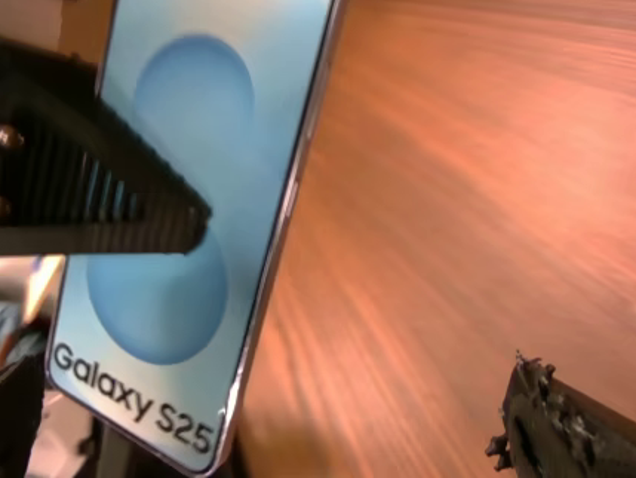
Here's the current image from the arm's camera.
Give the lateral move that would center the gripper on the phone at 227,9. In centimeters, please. Left: 1.2 centimeters.
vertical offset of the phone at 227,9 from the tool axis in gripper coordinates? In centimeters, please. Up: 6.7 centimeters.
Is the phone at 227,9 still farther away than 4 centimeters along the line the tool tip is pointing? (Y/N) Y.
